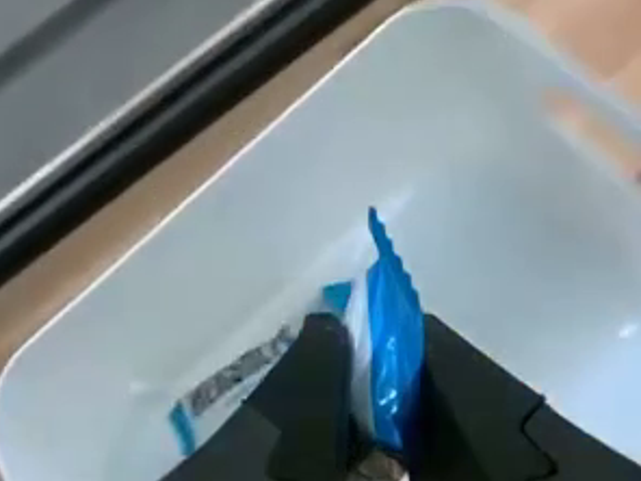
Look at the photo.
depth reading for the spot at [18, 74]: 1.546 m
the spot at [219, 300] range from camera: 0.253 m
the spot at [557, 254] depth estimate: 0.251 m
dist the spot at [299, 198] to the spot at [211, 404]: 0.081 m
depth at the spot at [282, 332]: 0.259 m
